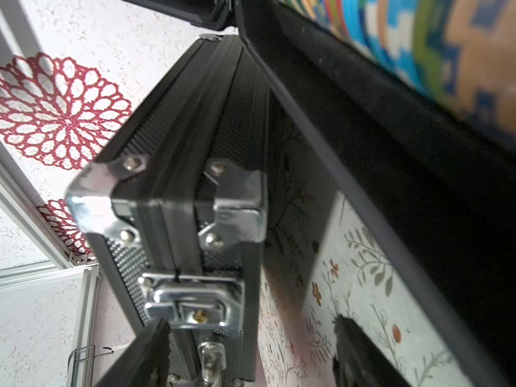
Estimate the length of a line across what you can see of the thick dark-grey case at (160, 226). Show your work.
Actual size ~ 6.3 cm
Edge pixels: (77, 223), (264, 231)
Size in pixels = sqrt((264 - 77)**2 + (231 - 223)**2) = 187 px
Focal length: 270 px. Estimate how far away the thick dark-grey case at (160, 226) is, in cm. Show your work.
Depth = focal length * actual size / size in pixels = 270 * 6.3 / 187 = 9.1 cm
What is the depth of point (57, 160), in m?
0.490
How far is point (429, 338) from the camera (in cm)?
10.9
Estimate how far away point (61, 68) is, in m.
0.390
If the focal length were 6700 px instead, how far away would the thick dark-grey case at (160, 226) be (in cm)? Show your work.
Depth = focal length * actual size / size in pixels = 6700 * 6.3 / 187 = 225.7 cm
